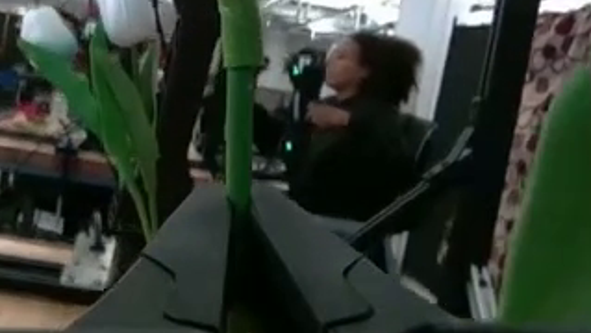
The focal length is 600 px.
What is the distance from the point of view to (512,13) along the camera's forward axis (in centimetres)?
71.5

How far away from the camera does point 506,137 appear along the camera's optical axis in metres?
0.737

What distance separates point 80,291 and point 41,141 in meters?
1.172

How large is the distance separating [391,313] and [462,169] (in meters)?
0.688

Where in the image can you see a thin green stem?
(236, 123)

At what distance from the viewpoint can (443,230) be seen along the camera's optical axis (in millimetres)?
765

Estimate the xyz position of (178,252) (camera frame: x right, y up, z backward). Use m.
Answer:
(-0.015, -0.011, -0.075)

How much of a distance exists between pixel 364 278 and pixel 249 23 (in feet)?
0.148

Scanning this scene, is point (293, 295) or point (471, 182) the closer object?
point (293, 295)

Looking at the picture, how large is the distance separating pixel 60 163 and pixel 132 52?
1343 mm

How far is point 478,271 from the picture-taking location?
73.7 cm

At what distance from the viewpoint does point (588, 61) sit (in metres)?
3.071

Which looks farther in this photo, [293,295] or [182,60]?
[182,60]

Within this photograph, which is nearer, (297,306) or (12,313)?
(297,306)

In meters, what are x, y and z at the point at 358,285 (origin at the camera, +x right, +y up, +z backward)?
(0.007, -0.013, -0.072)

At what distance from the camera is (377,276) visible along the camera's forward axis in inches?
2.92

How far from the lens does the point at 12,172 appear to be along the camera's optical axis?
166.3 centimetres

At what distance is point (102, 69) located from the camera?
372mm

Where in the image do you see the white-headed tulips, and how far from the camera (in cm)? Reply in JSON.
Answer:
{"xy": [132, 13], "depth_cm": 38.2}
